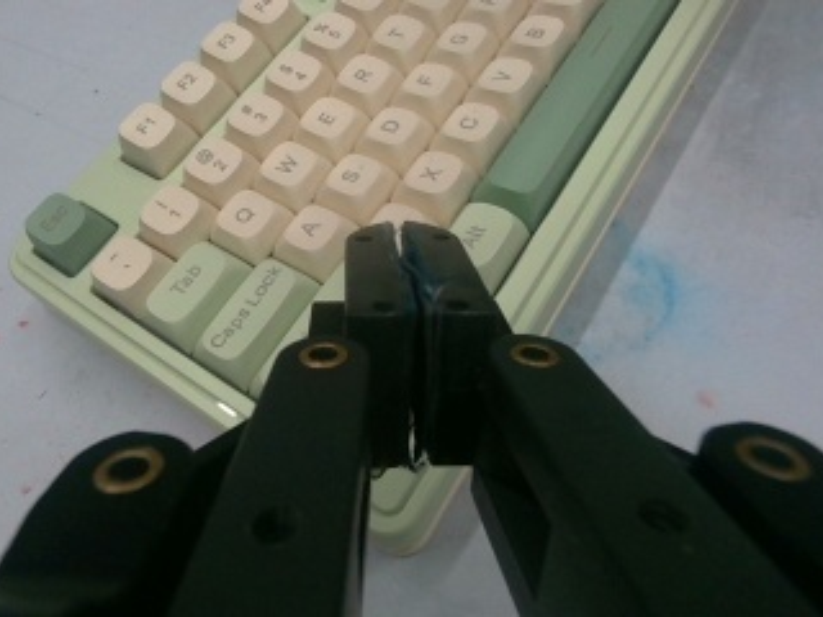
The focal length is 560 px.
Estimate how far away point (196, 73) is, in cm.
17.0
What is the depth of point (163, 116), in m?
0.16
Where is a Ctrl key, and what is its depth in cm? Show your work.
Location: (70, 230)
Edge pixels: (42, 258), (87, 205)
Size in the image = sqrt((87 - 42)**2 + (258 - 205)**2) = 70 px
Real size ~ 1.9 cm
Depth = focal length * real size / size in the image = 560 * 1.9 / 70 = 15.2 cm
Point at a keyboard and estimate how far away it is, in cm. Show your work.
Location: (456, 114)
Edge pixels: (32, 213), (613, 213)
Size in the image = 613 - 32 = 581 px
Real size ~ 15.7 cm
Depth = focal length * real size / size in the image = 560 * 15.7 / 581 = 15.1 cm
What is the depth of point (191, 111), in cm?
16.6
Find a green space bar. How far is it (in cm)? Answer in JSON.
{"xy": [520, 186], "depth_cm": 13.7}
